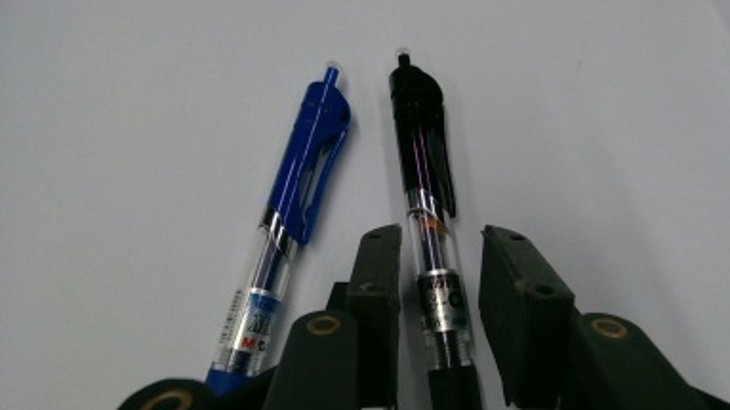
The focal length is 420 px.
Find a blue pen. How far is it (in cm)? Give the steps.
Pixel: (323, 119)
Endpoints: (259, 223), (308, 241)
Span in pixels = sqrt((308 - 259)**2 + (241 - 223)**2) = 52 px
Real span ~ 1.4 cm
Distance from the camera = focal length * real span / span in pixels = 420 * 1.4 / 52 = 11.3 cm
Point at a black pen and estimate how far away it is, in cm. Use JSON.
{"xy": [416, 88], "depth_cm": 12.8}
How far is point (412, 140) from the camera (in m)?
0.12
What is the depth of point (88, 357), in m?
0.11
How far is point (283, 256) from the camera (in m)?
0.11
